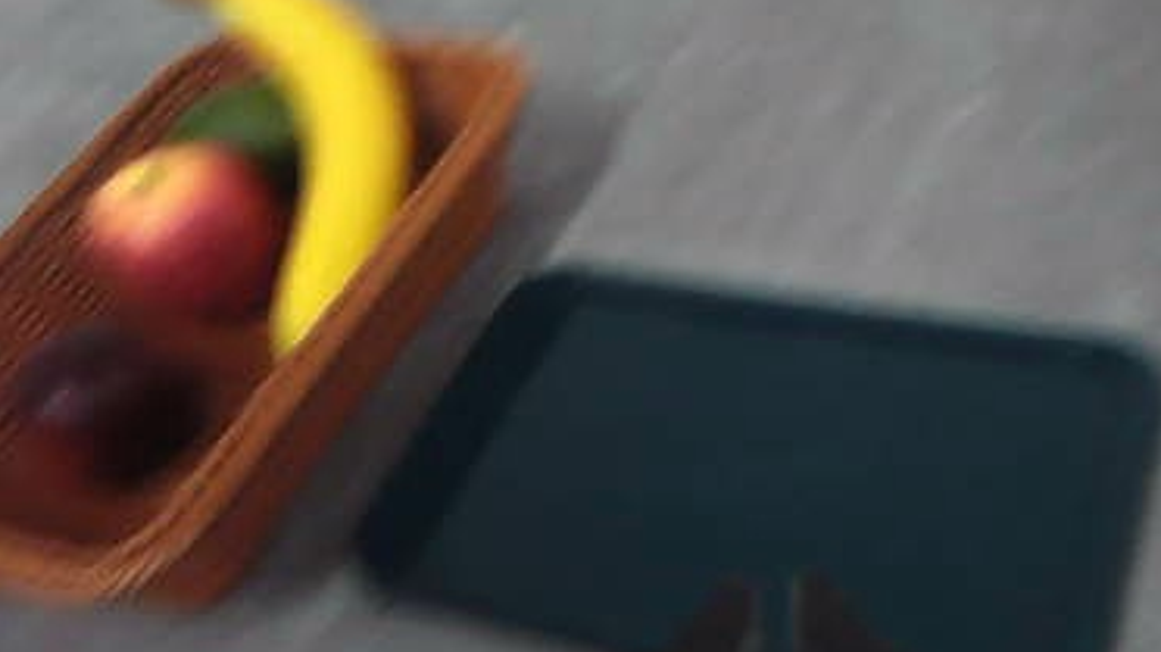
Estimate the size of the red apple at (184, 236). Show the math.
Physical span ≈ 6.9 cm
Edge pixels: (184, 145), (184, 313)
Span in pixels = 313 - 145 = 168 px
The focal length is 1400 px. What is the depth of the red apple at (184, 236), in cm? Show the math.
Depth = focal length × physical span / span in pixels = 1400 × 6.9 / 168 = 57.5 cm
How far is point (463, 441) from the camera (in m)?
0.54
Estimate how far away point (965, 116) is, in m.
0.61
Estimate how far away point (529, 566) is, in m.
0.49
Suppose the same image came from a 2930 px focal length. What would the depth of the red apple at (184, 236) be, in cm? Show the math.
Depth = focal length × physical span / span in pixels = 2930 × 6.9 / 168 = 120.3 cm
